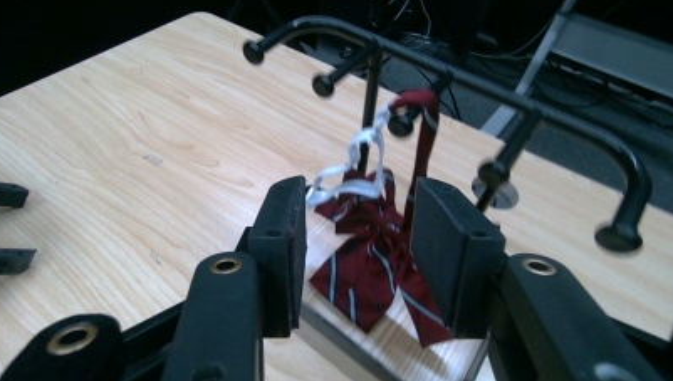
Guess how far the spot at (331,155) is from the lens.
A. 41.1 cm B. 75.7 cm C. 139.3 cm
A
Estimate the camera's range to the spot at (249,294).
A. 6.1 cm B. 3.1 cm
A
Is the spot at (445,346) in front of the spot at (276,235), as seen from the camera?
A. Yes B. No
B
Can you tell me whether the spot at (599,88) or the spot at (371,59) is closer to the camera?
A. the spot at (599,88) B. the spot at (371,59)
B
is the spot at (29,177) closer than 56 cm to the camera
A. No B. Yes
B
